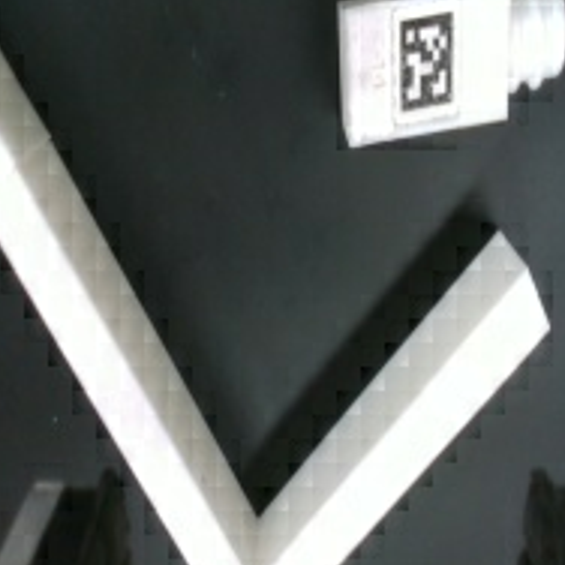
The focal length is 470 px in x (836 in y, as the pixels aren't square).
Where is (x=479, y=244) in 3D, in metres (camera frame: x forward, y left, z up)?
(0.229, -0.096, 0.010)

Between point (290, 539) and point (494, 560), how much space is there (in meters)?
0.121

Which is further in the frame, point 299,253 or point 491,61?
point 299,253

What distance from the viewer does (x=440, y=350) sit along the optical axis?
0.217 metres

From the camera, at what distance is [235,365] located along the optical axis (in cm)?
24.4

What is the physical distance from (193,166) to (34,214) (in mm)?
67

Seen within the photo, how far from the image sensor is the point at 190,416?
23.9 cm

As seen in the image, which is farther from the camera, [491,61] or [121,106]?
[121,106]

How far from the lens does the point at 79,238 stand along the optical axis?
21.3 cm

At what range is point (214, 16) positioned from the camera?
0.209 metres

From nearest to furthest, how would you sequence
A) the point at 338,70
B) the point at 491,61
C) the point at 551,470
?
the point at 491,61 < the point at 338,70 < the point at 551,470

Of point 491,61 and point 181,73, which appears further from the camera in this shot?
point 181,73

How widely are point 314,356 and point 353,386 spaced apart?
2.3 centimetres

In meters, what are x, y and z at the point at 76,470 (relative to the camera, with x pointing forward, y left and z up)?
(0.257, 0.109, -0.056)

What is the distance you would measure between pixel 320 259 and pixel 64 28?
5.10 inches

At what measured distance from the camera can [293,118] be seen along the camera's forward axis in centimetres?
21.8

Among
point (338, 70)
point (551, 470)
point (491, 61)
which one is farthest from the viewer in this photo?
point (551, 470)

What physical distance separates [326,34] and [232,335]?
94 millimetres

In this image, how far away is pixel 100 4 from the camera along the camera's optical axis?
209 mm

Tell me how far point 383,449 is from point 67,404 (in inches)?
6.32

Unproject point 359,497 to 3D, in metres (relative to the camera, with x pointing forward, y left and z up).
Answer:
(0.227, -0.037, -0.058)

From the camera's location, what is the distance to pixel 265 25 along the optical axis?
8.26 inches

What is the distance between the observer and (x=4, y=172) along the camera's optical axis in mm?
196
